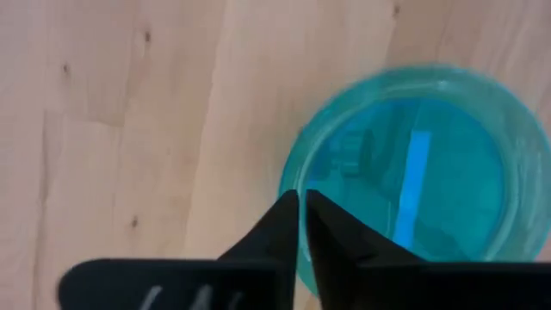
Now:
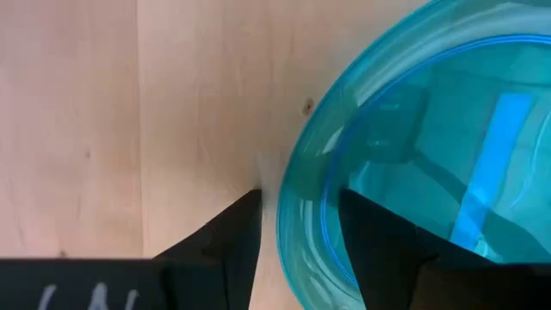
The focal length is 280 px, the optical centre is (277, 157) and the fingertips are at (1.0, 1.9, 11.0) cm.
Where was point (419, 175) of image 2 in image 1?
[367, 187]
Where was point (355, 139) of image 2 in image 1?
[323, 158]
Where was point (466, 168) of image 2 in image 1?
[395, 182]
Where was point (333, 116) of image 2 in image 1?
[307, 142]
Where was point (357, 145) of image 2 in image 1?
[324, 162]
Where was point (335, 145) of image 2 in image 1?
[310, 161]
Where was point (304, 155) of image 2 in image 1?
[291, 166]
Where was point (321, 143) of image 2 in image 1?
[302, 159]
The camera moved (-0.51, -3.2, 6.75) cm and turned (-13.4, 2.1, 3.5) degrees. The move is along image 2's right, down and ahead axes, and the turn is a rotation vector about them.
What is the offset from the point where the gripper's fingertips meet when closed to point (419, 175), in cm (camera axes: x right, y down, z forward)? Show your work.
Match in image 1: (367, 187)
Lens distortion: small
Corrected for the turn = (367, 187) rotated by (13.4, -2.1, -3.5) degrees = (356, 116)
Disparity in x = 356 - 419 = -63 px
Pixels from centre = 356 - 277 = 79 px
Depth = (focal length * move right - pixels from centre * move ahead) / disparity = (280 * (-0.51) - 79 * 6.75) / (-63) = (-142.8 - 533.25) / (-63) = -676.05 / (-63) = 10.7 cm
Right of the camera = (x - centre x) * depth / focal length = (419 - 277) * 10.7 / 280 = 5.4 cm
Down from the camera = (y - centre y) * depth / focal length = (175 - 157) * 10.7 / 280 = 0.7 cm
From the fingertips = (right, down, depth) - fingertips = (5.4, 0.7, 10.7) - (1.0, 1.9, 11.0) = (4.4, -1.2, -0.3) cm
Between the fingers? maybe
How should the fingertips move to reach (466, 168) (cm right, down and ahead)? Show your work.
Match in image 1: (395, 182)
Lens distortion: small
Corrected for the turn = (395, 182) rotated by (13.4, -2.1, -3.5) degrees = (383, 109)
Disparity in x = 383 - 466 = -83 px
Pixels from centre = 383 - 277 = 106 px
Depth = (focal length * move right - pixels from centre * move ahead) / disparity = (280 * (-0.51) - 106 * 6.75) / (-83) = (-142.8 - 715.5) / (-83) = -858.3 / (-83) = 10.3 cm
Right of the camera = (x - centre x) * depth / focal length = (466 - 277) * 10.3 / 280 = 7.0 cm
Down from the camera = (y - centre y) * depth / focal length = (168 - 157) * 10.3 / 280 = 0.4 cm
From the fingertips = (right, down, depth) - fingertips = (7.0, 0.4, 10.3) - (1.0, 1.9, 11.0) = (6.0, -1.5, -0.7) cm
Between the fingers? no
